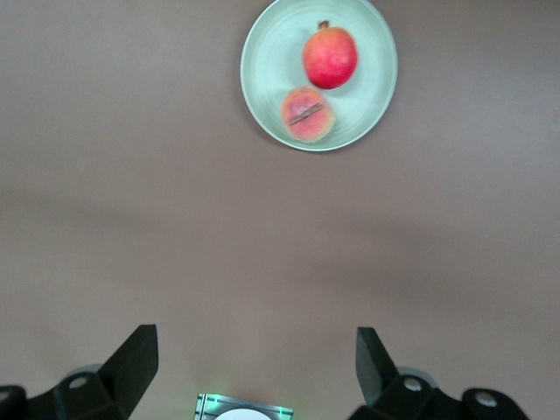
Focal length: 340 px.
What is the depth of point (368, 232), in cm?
57.7
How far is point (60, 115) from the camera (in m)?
0.535
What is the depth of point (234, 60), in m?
0.511
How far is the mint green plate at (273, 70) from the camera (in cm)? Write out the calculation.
Real size ≈ 22.9 cm
Edges: (241, 75), (396, 75)
Apparent size = 396 - 241 = 155 px
Distance = focal length × real size / apparent size = 340 × 22.9 / 155 = 50.2 cm
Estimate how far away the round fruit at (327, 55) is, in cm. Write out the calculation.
Real size ≈ 7.5 cm
Edges: (307, 42), (353, 72)
Apparent size = √((353 - 307)² + (72 - 42)²) = 55 px
Distance = focal length × real size / apparent size = 340 × 7.5 / 55 = 46.4 cm
